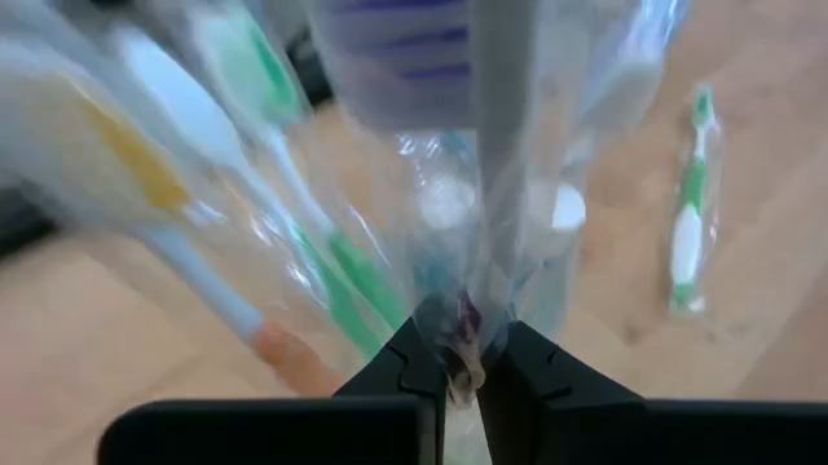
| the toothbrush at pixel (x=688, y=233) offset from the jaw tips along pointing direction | 13 centimetres |
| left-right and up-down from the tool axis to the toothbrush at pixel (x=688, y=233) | right by 15 centimetres and down by 3 centimetres |
